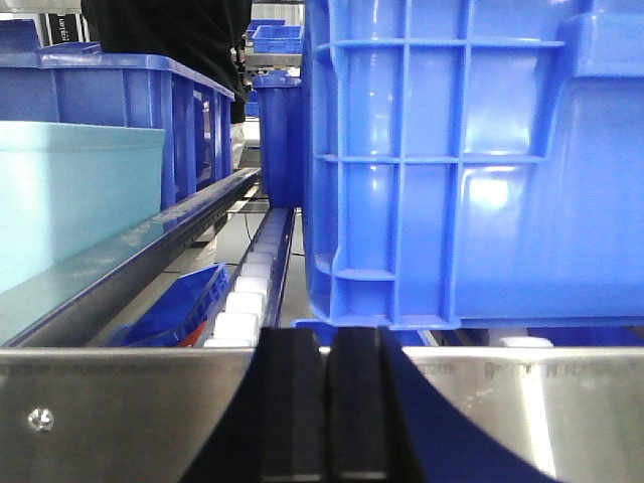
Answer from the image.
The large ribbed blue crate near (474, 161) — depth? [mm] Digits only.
228
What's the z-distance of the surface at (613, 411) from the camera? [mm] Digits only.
214
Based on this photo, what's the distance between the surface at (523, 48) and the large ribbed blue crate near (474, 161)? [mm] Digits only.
52
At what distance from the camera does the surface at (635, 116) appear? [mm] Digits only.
227
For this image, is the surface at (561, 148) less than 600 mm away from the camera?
yes
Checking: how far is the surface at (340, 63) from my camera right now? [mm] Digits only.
216
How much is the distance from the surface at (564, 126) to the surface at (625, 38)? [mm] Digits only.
41
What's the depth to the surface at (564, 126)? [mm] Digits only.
228
